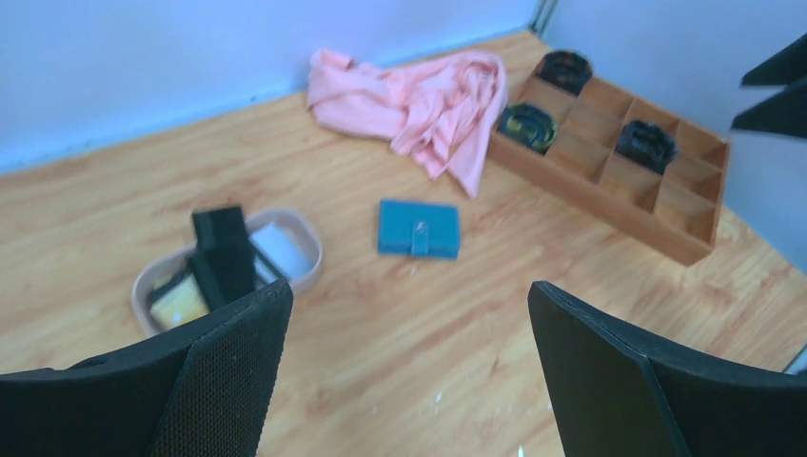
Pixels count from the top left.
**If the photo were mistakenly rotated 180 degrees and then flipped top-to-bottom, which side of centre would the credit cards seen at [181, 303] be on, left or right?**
right

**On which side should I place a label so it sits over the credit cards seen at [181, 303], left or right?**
left

